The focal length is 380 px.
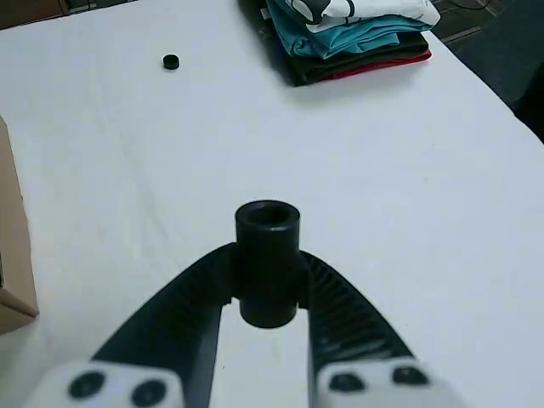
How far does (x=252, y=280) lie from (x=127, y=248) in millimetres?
200

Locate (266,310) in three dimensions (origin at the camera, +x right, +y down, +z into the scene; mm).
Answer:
(-4, 36, 131)

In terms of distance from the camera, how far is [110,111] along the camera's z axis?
35.4 centimetres

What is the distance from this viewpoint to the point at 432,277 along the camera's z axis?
307 millimetres

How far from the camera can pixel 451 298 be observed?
30.1cm

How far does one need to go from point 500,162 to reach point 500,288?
12.7 cm

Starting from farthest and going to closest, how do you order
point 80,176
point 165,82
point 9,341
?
1. point 165,82
2. point 80,176
3. point 9,341

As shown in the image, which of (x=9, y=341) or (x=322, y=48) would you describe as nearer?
(x=9, y=341)

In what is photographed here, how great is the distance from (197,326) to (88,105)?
32.7cm

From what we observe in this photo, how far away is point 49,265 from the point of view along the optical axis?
28.5 cm

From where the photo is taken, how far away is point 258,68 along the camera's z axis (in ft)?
1.30

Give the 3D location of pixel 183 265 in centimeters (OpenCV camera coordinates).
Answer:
(-7.4, 4.7, 29.3)

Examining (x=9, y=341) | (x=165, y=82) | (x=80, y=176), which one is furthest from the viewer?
(x=165, y=82)

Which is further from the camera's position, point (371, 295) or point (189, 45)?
point (189, 45)

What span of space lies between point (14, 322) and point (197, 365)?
0.23 m

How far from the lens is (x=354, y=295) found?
0.362 ft

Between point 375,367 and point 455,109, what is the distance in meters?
0.38

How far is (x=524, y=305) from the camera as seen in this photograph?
0.30 m

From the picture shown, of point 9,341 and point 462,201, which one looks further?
point 462,201

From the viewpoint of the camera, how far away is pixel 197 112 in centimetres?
36.2

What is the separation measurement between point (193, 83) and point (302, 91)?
0.354 ft

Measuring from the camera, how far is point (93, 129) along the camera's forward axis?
34.4 centimetres

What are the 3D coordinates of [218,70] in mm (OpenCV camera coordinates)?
(-61, -136, 389)
